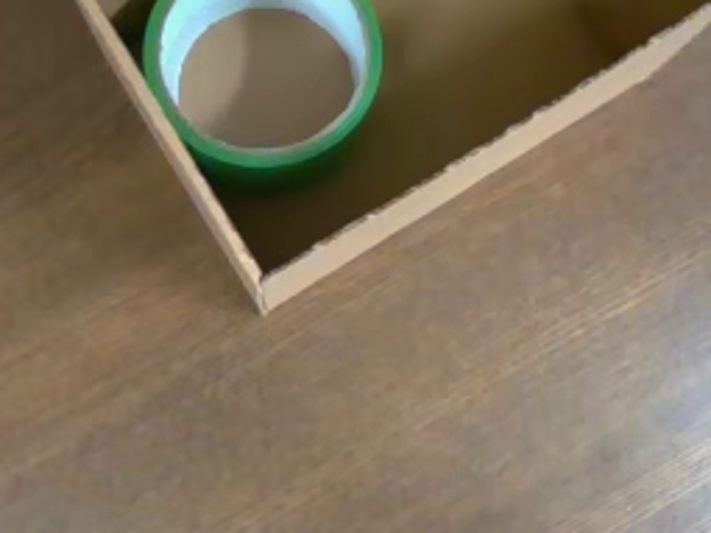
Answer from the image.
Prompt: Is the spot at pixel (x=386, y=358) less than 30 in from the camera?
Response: yes

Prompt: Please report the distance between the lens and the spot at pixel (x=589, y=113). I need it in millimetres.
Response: 398 mm

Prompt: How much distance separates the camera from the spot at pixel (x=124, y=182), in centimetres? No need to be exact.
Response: 38 cm

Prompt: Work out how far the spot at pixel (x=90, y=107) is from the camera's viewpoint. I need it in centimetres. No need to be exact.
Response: 38 cm

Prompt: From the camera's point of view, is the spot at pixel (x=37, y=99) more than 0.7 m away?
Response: no

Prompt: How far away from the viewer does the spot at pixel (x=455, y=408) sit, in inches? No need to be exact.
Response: 15 in

